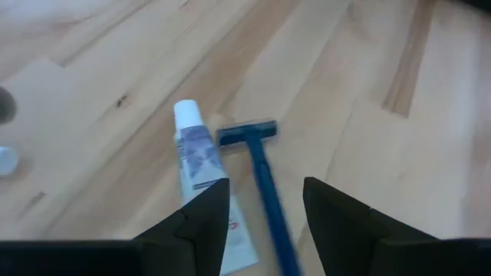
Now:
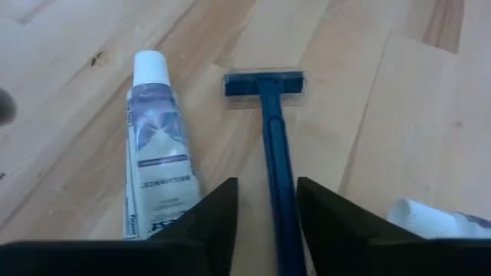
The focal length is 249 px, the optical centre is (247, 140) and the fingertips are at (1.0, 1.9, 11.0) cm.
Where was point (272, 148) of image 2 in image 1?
[263, 185]
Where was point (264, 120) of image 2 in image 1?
[253, 162]
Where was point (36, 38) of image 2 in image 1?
[73, 80]
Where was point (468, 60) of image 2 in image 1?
[416, 124]
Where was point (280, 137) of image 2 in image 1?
[268, 178]
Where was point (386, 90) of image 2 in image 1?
[350, 146]
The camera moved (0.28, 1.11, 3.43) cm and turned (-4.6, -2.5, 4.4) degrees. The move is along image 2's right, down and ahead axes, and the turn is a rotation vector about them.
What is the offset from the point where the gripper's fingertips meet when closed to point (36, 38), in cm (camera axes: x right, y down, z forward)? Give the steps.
Same point in image 1: (73, 80)
Lens distortion: small
Corrected for the turn = (73, 80) rotated by (4.6, 2.5, -4.4) degrees = (81, 74)
Shift in x = 81 − 36 = 45 px
Pixels from centre = 81 − 247 = -166 px
Depth = (focal length × move right − pixels from centre × move ahead) / shift = (249 × 0.28 − (-166) × 3.43) / 45 = (69.72 − (-569.38)) / 45 = 639.1 / 45 = 14.2 cm
Right of the camera ≈ -12.2 cm
Down from the camera ≈ -5.9 cm
Offset = (right, down, depth) − fingertips = (-12.2, -5.9, 14.2) − (1.0, 1.9, 11.0) = (-13.2, -7.8, 3.2) cm
Is that point where the fingertips would close? no
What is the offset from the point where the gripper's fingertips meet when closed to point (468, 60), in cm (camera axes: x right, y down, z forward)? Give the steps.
Same point in image 1: (416, 124)
Lens distortion: small
Corrected for the turn = (416, 124) rotated by (4.6, 2.5, -4.4) degrees = (432, 89)
Shift in x = 432 − 468 = -36 px
Pixels from centre = 432 − 247 = 185 px
Depth = (focal length × move right − pixels from centre × move ahead) / shift = (249 × 0.28 − 185 × 3.43) / (-36) = (69.72 − 634.55) / (-36) = -564.83 / (-36) = 15.7 cm
Right of the camera ≈ 14.1 cm
Down from the camera ≈ -5.1 cm
Offset = (right, down, depth) − fingertips = (14.1, -5.1, 15.7) − (1.0, 1.9, 11.0) = (13.1, -7.0, 4.7) cm
Is that point where the fingertips would close? no
